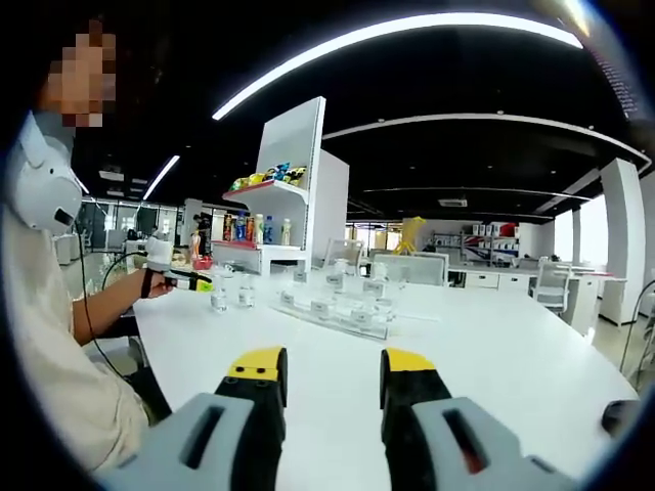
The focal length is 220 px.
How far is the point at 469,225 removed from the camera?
15.238 feet

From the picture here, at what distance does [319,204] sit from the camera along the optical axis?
3.482 metres

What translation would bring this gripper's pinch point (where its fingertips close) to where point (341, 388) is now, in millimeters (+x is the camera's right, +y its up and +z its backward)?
(-3, -140, -123)

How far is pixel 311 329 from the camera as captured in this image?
46.4 cm

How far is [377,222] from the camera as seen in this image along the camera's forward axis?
533.3cm

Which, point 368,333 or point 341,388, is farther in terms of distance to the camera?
point 368,333

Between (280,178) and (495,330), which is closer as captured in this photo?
(495,330)

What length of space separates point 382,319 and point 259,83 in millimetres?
2455

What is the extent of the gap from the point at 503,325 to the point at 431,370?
579 millimetres

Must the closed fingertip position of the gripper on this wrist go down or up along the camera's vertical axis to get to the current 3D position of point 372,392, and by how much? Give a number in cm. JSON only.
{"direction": "down", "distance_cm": 14.3}

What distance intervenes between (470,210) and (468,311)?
534.6cm

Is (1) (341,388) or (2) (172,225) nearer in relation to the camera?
(1) (341,388)

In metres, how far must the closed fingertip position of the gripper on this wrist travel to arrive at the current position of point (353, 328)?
0.357

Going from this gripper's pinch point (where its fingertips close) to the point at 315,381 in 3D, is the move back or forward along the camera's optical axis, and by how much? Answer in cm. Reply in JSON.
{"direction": "forward", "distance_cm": 13.7}

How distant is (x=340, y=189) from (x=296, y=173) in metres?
2.654

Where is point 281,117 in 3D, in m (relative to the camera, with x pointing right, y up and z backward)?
(-0.482, 1.163, -1.644)

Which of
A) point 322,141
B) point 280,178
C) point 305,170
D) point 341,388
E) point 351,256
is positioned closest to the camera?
point 341,388

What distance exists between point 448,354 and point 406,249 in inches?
98.29

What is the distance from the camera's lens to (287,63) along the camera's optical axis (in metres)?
1.443

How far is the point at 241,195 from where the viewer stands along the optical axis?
1.439m

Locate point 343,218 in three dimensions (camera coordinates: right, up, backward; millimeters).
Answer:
(148, 531, -4061)

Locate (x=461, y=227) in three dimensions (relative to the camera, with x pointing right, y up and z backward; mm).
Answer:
(3154, 473, -4758)

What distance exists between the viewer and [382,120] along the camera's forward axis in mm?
2430

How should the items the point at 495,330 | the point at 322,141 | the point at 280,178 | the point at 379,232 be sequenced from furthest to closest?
the point at 379,232 > the point at 322,141 > the point at 280,178 > the point at 495,330

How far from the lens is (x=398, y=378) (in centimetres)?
7.7

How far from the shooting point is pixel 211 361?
0.868ft

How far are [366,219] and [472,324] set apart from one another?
506.9cm
